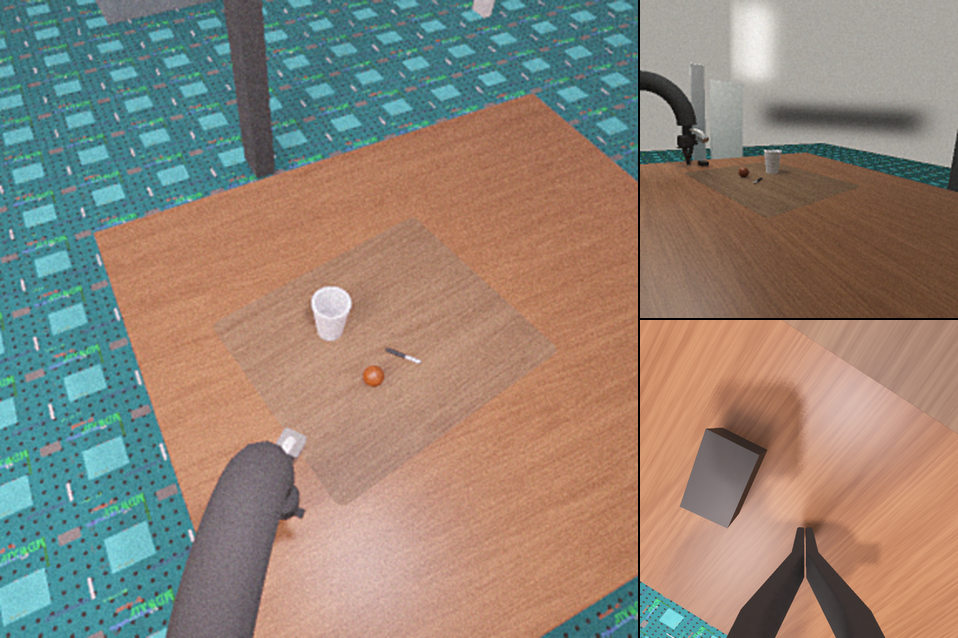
Of the spot at (853, 532) and the spot at (764, 354), which has the smaller depth? -> spot at (764, 354)
Of the spot at (654, 622) and the block at (721, 475), which has the smaller depth? -> block at (721, 475)
I want to know how far the spot at (826, 523) is from the camera. Give it in mm. Just the number. -> 126
I'd like the distance from the camera to the spot at (672, 468). Give it in mm. Just the number. -> 122
What distance separates the spot at (862, 492) from the camera? Give it in mm. Just the number. -> 119
What's the depth of the spot at (909, 575) in this frame? Give it in mm. Just the number. -> 134
In the actual world, the block at (721, 475) is how far from the spot at (826, 523)? Give it in mm. Just the number. -> 70
